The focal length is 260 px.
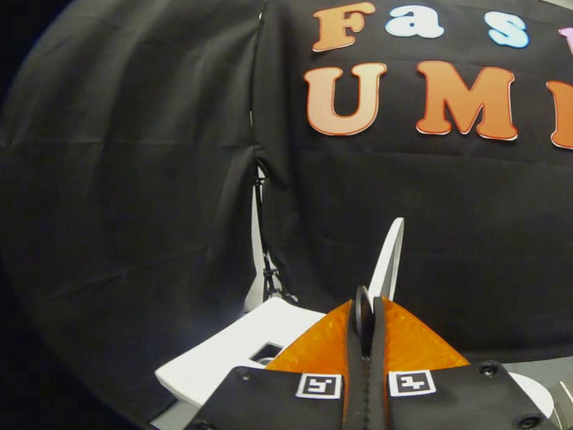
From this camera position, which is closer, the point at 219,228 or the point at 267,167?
the point at 219,228

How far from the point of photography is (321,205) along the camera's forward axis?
3.533ft

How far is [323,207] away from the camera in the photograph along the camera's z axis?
1073 millimetres

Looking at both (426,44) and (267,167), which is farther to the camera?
(267,167)

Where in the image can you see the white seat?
[535,393]

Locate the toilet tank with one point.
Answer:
(231, 363)

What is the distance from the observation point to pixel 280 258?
1280 mm

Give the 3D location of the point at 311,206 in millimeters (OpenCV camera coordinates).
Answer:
(105, -43, 1117)

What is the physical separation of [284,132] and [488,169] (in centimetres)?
84.9

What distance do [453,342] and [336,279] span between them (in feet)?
2.19

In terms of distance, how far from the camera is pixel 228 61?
2.966 ft

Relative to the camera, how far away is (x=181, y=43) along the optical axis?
26.73 inches

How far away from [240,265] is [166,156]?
1.939 ft

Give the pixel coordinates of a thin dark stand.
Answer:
(263, 259)

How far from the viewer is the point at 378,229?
0.96 metres

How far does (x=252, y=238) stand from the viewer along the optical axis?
117.2cm

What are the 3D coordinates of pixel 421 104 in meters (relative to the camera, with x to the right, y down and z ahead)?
(0.464, -0.464, 0.767)

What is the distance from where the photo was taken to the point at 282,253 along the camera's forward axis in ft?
4.17

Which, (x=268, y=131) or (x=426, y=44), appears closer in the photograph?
(x=426, y=44)

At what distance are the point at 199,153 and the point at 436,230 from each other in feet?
3.00

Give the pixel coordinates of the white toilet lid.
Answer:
[389,255]
